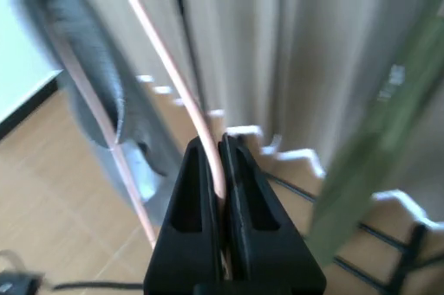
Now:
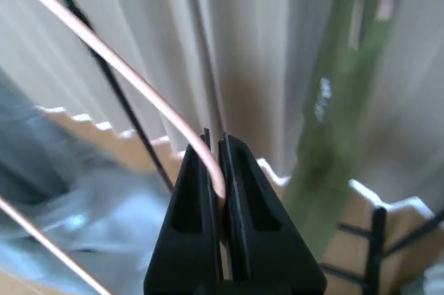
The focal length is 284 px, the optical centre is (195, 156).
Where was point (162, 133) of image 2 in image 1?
[217, 103]
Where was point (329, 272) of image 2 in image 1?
[351, 271]
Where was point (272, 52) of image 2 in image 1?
[349, 36]
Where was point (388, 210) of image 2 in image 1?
[432, 229]
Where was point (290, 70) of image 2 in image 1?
[363, 59]
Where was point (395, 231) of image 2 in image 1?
[433, 248]
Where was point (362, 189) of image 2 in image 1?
[407, 202]
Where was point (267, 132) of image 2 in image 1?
[322, 121]
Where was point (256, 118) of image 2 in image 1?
[314, 103]
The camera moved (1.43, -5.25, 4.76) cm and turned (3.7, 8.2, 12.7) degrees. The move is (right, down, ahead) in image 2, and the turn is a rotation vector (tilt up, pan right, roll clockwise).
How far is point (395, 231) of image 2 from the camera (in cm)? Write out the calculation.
Same point in image 1: (433, 248)
Lens distortion: too large to triangulate
Depth by eye ≈ 97.0 cm
